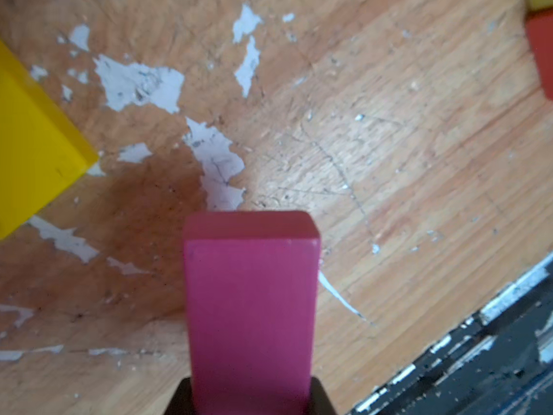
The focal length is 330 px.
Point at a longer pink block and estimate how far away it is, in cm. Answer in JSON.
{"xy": [249, 252], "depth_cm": 6.7}
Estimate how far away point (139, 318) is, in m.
0.11
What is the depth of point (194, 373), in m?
0.08
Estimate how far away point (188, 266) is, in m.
0.07
